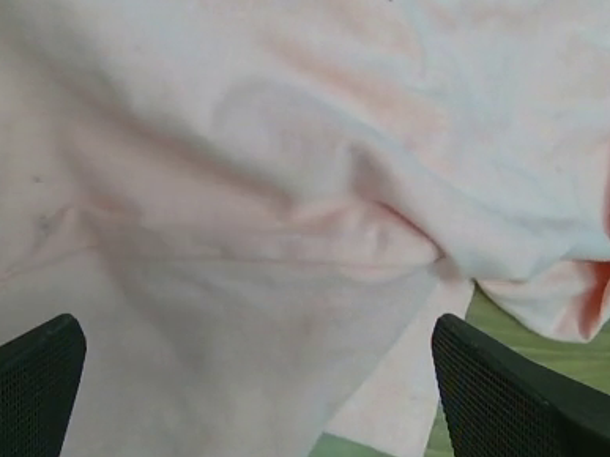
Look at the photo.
How much farther off is the point at <495, 41> than the point at <117, 106>?
Answer:
Roughly 0.085 metres.
How much farther off is the cloth located at <246, 152> than the point at <3, 191>?
Answer:
Roughly 0.040 metres.
How much farther off is the point at <279, 446> than the point at <55, 330>?
Answer:
Roughly 0.110 metres.
How much farther off is the point at <568, 191> than the point at <150, 221>?
Answer:
Roughly 0.107 metres.
If you measured straight from the point at <568, 191> to the cloth located at <246, 152> with a ruler, what would you get?
Answer:
Roughly 0.182 metres.
How far apart, point to point, are the point at <150, 221> and the point at <117, 106>?
Answer:
Roughly 0.041 metres.
